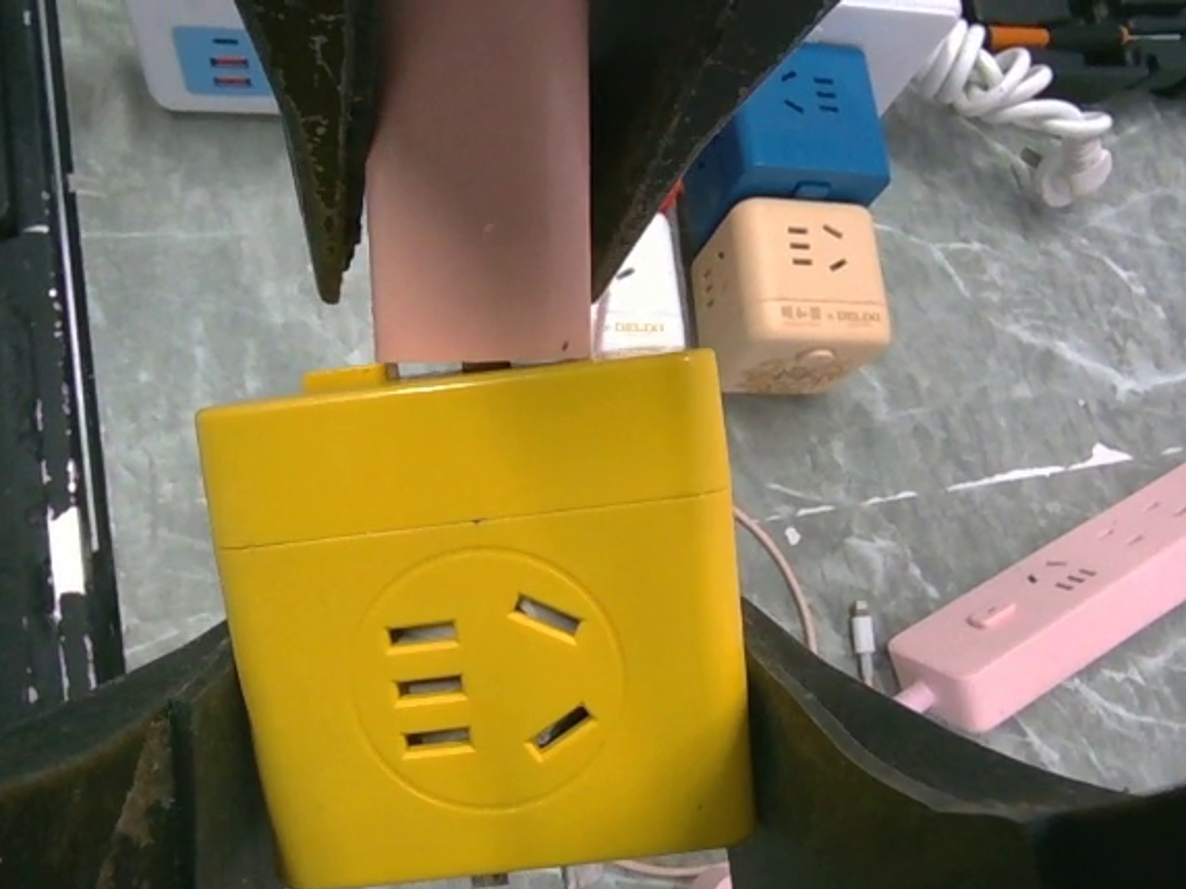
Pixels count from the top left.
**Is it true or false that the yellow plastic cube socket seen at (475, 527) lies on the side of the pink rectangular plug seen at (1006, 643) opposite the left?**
False.

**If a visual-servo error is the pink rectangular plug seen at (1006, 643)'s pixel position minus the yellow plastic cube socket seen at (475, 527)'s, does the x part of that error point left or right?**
Right.

